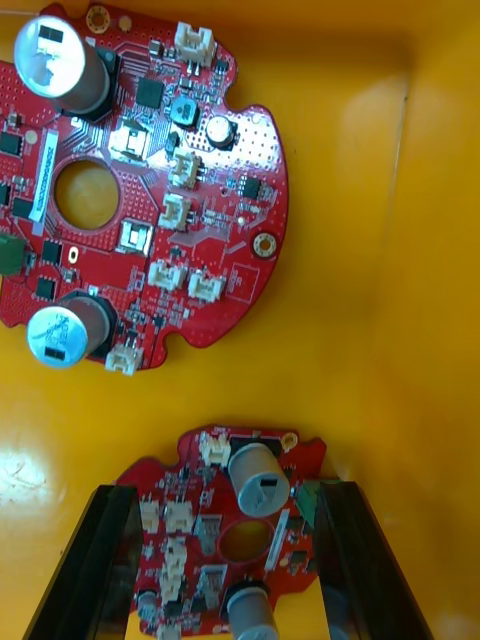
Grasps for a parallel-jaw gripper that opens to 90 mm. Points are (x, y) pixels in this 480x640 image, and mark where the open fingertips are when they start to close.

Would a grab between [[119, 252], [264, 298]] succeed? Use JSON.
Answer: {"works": true}

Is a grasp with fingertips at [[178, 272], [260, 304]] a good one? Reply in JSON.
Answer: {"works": false, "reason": "finger_hits_object"}

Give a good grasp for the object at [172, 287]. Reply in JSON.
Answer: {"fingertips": [[134, 266], [247, 296]]}

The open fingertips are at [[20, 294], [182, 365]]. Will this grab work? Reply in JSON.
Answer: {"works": true}

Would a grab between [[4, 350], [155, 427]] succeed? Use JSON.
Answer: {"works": false, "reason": "slips"}

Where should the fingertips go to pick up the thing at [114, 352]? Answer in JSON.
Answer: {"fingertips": [[80, 390], [121, 268]]}

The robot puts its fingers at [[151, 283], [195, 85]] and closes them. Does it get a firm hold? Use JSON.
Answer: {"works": false, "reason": "blocked"}

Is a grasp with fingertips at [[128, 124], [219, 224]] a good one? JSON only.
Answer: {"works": false, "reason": "slips"}

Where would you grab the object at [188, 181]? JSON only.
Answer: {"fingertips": [[113, 171], [253, 201]]}

